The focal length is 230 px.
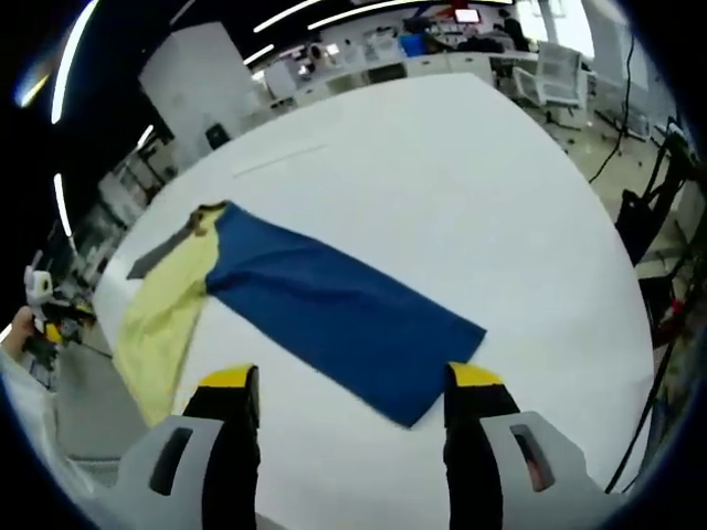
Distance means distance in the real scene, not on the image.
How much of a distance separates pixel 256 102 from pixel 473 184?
9.191 feet

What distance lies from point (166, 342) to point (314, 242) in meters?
0.267

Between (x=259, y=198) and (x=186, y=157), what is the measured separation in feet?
10.975

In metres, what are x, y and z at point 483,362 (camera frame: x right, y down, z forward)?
(0.089, 0.066, 0.130)

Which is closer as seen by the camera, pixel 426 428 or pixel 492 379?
pixel 492 379

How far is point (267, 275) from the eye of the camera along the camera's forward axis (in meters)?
0.243

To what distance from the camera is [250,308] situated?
0.232 meters

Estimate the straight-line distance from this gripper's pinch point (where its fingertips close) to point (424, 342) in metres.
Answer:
0.049

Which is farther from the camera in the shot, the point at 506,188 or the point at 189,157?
the point at 189,157

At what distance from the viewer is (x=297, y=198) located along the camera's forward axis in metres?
0.341

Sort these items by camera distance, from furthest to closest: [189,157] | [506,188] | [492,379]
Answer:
[189,157] > [506,188] > [492,379]

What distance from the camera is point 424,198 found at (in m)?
0.244

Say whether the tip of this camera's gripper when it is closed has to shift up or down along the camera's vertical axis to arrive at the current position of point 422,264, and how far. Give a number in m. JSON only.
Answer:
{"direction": "up", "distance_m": 0.056}

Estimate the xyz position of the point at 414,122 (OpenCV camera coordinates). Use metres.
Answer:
(0.127, -0.282, 0.387)

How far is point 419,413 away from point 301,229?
0.789 ft

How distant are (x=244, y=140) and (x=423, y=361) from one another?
1144 mm

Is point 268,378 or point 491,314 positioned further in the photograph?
point 268,378

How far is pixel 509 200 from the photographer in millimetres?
199

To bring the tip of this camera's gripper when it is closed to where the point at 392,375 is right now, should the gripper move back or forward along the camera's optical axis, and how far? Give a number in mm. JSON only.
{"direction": "forward", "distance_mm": 19}

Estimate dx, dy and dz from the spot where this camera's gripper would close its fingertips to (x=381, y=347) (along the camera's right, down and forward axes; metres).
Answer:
(0.012, 0.004, 0.035)

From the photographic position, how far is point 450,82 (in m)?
0.552

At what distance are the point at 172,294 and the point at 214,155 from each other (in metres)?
1.111

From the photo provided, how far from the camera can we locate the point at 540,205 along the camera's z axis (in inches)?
7.09

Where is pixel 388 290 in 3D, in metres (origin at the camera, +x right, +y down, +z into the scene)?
(0.031, 0.021, 0.189)

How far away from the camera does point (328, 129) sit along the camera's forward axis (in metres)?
0.517

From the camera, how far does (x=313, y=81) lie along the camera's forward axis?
1916 mm

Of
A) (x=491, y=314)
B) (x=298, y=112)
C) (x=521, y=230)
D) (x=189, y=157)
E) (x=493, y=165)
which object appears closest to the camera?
(x=491, y=314)
